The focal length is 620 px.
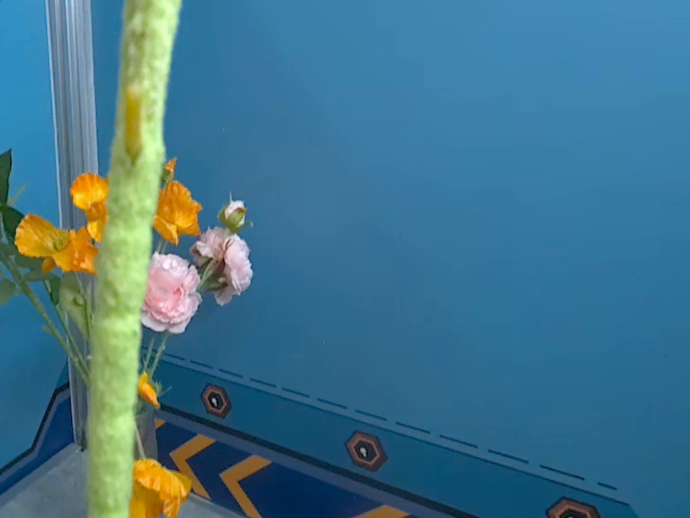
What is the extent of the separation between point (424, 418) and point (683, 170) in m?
0.312

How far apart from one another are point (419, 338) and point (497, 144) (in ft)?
0.653

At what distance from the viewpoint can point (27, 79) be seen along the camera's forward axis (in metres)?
0.716

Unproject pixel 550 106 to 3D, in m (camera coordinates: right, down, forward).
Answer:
(0.161, -0.124, 0.639)

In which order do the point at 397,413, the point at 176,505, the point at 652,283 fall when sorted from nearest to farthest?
the point at 176,505
the point at 652,283
the point at 397,413

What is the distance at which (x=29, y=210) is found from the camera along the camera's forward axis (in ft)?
2.472

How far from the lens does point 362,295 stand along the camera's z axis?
73.7 centimetres

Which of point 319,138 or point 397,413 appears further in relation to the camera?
point 397,413

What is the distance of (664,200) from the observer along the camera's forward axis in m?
0.634

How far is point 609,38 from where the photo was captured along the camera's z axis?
2.017ft

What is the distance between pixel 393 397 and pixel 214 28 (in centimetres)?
43.9

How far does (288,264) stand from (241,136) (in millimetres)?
152

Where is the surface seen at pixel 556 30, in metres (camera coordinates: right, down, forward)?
(0.162, -0.181, 0.623)

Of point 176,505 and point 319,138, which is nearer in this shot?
point 176,505

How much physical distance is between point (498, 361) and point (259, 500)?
35.7cm

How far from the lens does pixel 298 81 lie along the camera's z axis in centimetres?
69.9

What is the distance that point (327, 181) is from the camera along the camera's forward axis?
2.351ft

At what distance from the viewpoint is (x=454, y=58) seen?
2.132 feet

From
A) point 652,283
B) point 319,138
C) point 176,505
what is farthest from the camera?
point 319,138

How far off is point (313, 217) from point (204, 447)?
1.173 feet

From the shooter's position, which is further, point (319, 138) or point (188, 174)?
point (188, 174)

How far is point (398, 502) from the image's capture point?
783 millimetres

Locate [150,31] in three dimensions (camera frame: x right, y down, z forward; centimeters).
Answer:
(-2.1, -2.3, 6.5)
